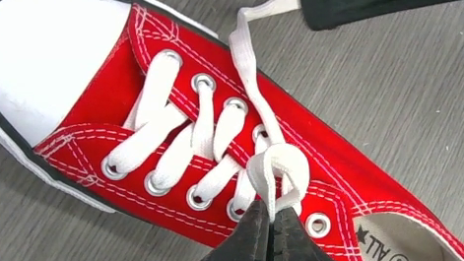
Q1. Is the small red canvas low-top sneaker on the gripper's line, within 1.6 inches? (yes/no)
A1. no

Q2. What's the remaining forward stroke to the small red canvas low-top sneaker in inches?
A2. 1.5

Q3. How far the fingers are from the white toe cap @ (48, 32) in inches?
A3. 4.0

